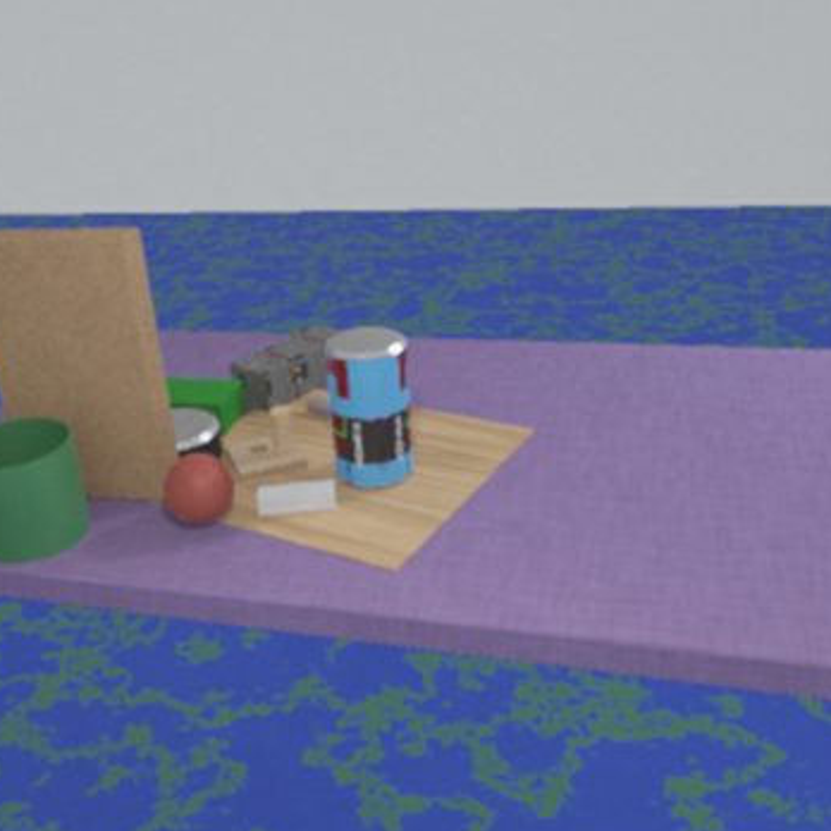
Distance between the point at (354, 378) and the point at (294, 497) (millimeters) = 108
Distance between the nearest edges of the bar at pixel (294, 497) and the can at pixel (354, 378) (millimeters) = 17
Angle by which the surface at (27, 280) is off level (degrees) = 90
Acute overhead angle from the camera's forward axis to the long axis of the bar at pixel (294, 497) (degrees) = 84
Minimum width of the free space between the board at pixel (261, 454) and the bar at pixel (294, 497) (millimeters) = 42
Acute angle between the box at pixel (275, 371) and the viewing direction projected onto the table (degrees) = 38
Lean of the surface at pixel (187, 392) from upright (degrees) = 88
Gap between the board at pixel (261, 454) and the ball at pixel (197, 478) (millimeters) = 36
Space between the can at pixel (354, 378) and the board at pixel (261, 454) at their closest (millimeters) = 27
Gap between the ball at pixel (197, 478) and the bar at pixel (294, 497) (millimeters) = 19
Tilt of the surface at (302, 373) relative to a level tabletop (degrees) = 89
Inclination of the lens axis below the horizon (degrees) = 25
